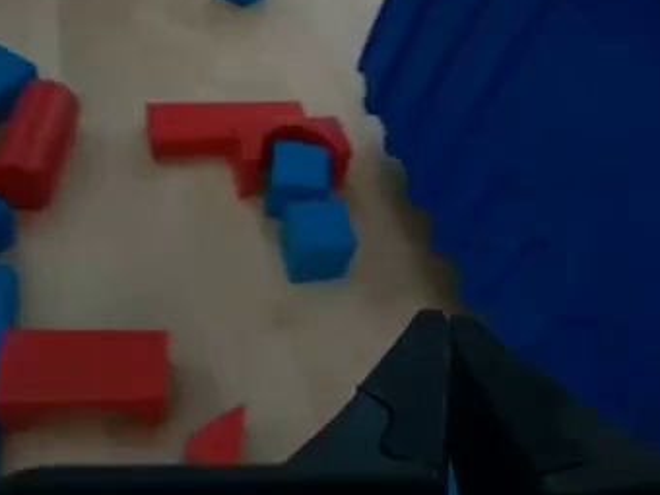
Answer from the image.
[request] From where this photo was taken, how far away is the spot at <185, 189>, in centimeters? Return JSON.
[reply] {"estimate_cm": 34.6}
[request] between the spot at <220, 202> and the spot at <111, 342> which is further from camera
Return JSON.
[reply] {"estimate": "spot at <220, 202>"}
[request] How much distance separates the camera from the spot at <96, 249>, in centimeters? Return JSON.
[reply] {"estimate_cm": 31.3}
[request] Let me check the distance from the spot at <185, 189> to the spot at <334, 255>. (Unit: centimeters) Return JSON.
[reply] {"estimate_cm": 9.3}
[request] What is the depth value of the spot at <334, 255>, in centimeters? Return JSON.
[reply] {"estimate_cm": 31.4}
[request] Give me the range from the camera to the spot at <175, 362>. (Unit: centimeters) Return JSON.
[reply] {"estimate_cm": 28.9}
